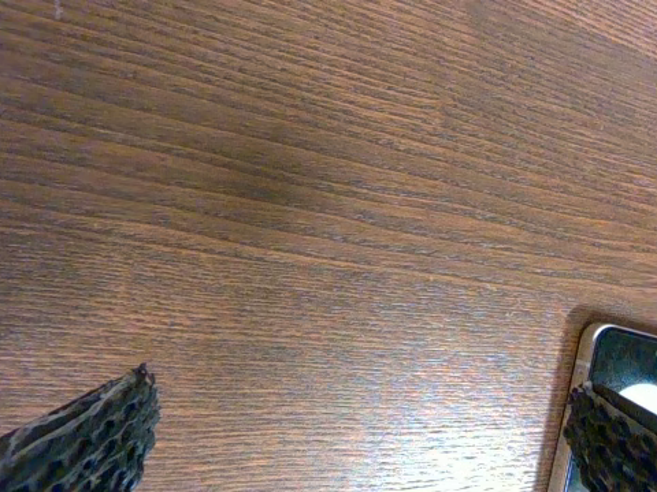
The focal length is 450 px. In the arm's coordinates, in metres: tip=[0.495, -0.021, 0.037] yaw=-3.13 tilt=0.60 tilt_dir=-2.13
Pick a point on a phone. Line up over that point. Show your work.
Phone: pixel (652, 368)
Where the gripper would land: (317, 360)
Offset right in the image ≈ 0.138 m
Offset up in the image ≈ -0.012 m
Image right, in the arm's axes = (cos(yaw), sin(yaw)) = (cos(-3.13), sin(-3.13)) = (-1.000, -0.012)
Image up, in the arm's axes = (-sin(yaw), cos(yaw)) = (0.012, -1.000)
Move = offset right · image right + offset up · image up = 0.138 · (-1.000, -0.012) + (-0.012) · (0.012, -1.000) = (-0.138, 0.010) m
New position = tip + move = (0.495, -0.021) + (-0.138, 0.010) = (0.357, -0.011) m
Distance to move = √((-0.138)² + 0.010²) = 0.138 m
Lined up already (within 0.02 m)? 0.138 ≥ 0.02, so no
